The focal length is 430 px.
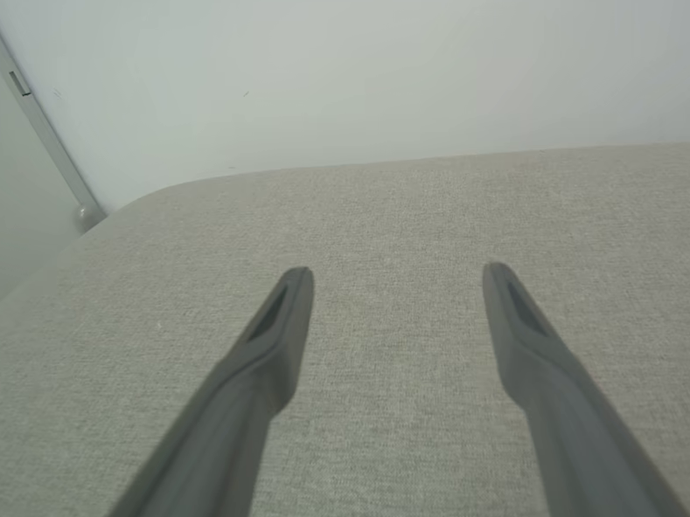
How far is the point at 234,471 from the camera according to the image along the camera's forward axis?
70 millimetres

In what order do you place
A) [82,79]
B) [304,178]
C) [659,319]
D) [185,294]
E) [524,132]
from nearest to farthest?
1. [659,319]
2. [185,294]
3. [304,178]
4. [524,132]
5. [82,79]

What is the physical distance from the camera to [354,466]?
0.596 feet

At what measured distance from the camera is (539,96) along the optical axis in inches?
20.75

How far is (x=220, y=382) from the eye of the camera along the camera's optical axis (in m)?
0.08

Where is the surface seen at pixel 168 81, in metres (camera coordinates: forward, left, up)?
(0.658, 0.254, 0.258)

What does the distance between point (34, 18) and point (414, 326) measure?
0.74m

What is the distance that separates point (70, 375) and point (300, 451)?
15.9 centimetres

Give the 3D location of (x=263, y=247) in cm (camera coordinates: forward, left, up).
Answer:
(33.3, 5.9, 0.8)

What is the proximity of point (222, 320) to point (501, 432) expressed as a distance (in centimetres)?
17.5

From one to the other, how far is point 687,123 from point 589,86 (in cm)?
14.7

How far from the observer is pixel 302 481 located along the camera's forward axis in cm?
18.3

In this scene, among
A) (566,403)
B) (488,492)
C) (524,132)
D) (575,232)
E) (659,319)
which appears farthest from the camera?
(524,132)

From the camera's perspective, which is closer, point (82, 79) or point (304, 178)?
point (304, 178)

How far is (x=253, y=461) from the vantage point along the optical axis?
77 millimetres

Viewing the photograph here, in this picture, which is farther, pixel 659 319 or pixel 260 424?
pixel 659 319

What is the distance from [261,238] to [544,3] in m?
0.43

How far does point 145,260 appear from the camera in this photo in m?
0.36

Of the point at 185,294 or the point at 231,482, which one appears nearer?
the point at 231,482

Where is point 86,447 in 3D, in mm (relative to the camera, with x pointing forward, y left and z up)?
(226, 124, -91)

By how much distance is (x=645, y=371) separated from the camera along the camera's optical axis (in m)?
0.17

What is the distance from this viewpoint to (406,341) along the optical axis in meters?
0.23

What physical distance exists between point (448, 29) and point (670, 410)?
50.0 cm
